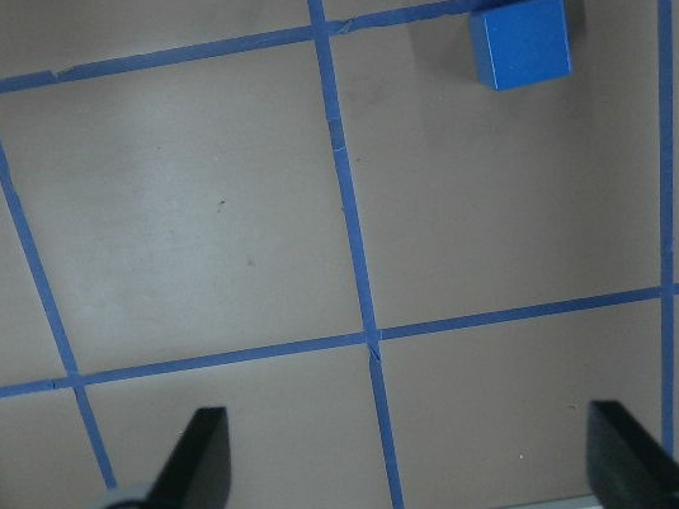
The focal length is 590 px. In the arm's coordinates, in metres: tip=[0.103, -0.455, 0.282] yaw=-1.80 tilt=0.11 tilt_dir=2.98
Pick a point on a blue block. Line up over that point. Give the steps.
Blue block: at (519, 38)
Spot straight below the gripper: (373, 195)
Offset right in the picture ~ 0.092 m
Offset up in the picture ~ 0.109 m
Picture right, in the arm's axes = (cos(yaw), sin(yaw)) = (cos(-1.80), sin(-1.80)) = (-0.227, -0.974)
Picture up, in the arm's axes = (-sin(yaw), cos(yaw)) = (0.974, -0.227)
Move = offset right * picture right + offset up * picture up = 0.092 * (-0.227, -0.974) + 0.109 * (0.974, -0.227) = (0.085, -0.114) m
Target = tip + move = (0.103, -0.455) + (0.085, -0.114) = (0.188, -0.569) m
Distance to move = sqrt(0.085**2 + (-0.114)**2) = 0.142 m
Lined up before moving (within 0.02 m)? 0.142 >= 0.02, so no
